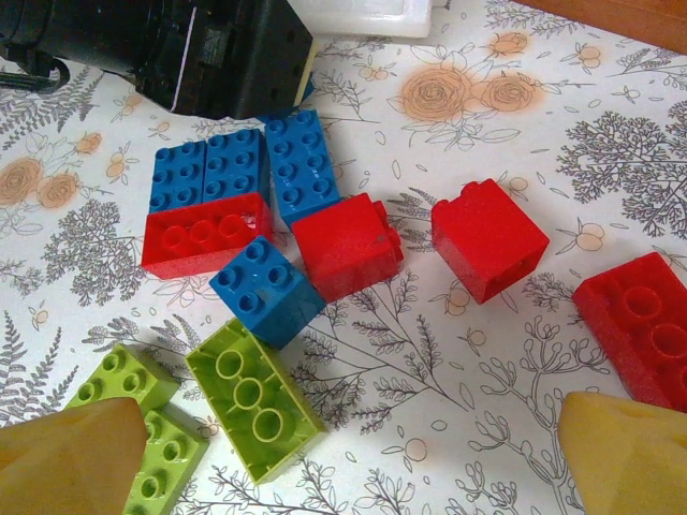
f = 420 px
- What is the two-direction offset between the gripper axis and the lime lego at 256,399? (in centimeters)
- left: 4.0 cm; down: 6.2 cm
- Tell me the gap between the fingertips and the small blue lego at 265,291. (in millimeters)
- about 91 mm
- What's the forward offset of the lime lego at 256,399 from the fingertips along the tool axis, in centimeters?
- about 7.0 cm
